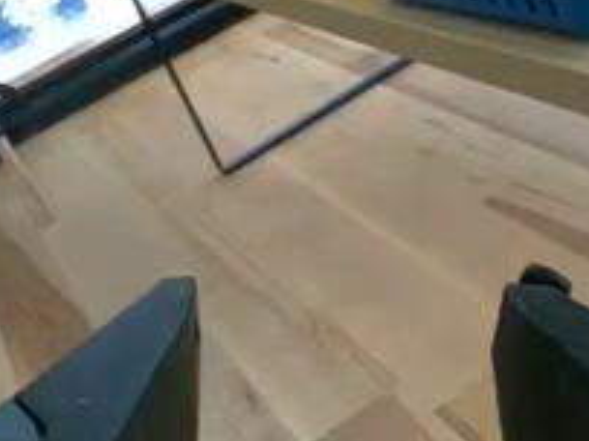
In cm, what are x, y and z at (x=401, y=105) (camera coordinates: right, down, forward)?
(6.3, -6.8, 55.3)

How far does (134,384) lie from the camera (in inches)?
3.01

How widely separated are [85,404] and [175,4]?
794 mm

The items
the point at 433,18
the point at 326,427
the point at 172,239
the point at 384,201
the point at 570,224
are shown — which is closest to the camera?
the point at 433,18

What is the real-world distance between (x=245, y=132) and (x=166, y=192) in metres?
0.07

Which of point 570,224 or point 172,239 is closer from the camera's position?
point 570,224

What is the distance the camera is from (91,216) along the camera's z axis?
582 millimetres

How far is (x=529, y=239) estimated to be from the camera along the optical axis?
1.327ft

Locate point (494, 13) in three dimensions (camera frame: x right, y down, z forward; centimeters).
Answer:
(4.8, -5.0, 22.5)

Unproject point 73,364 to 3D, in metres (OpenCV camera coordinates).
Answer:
(-0.019, 0.012, 0.081)

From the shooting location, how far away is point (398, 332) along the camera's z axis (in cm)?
38.5

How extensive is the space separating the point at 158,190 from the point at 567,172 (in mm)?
254

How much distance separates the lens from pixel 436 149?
0.49 m

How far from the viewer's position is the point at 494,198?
1.438 ft

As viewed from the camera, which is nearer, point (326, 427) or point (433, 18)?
point (433, 18)

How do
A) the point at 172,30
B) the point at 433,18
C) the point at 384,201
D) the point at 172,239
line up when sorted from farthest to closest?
the point at 172,30, the point at 172,239, the point at 384,201, the point at 433,18

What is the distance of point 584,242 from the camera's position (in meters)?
0.39

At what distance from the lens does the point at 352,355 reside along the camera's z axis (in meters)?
0.38

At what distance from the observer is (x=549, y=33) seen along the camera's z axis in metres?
0.21

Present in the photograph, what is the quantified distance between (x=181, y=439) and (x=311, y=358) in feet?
1.00

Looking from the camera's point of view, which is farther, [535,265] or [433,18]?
[535,265]

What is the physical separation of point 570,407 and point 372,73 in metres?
0.53

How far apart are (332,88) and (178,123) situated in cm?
11.7
